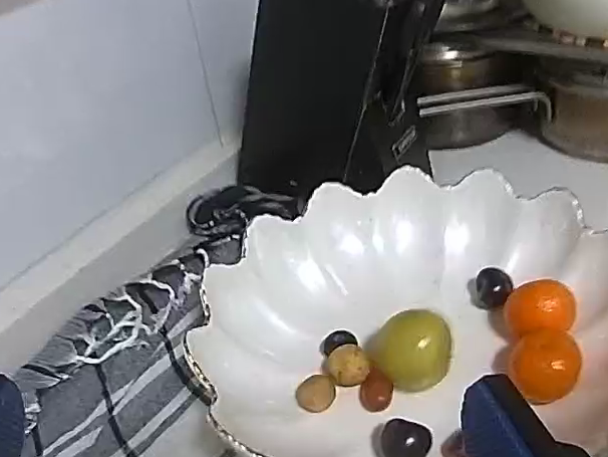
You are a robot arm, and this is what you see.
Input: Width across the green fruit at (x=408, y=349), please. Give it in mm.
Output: Looks like 47 mm.
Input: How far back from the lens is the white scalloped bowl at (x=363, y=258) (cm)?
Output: 44.1 cm, roughly.
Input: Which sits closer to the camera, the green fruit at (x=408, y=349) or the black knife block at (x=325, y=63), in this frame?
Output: The green fruit, by the look of it.
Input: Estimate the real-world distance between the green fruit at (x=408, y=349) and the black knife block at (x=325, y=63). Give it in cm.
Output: I get 22.1 cm.
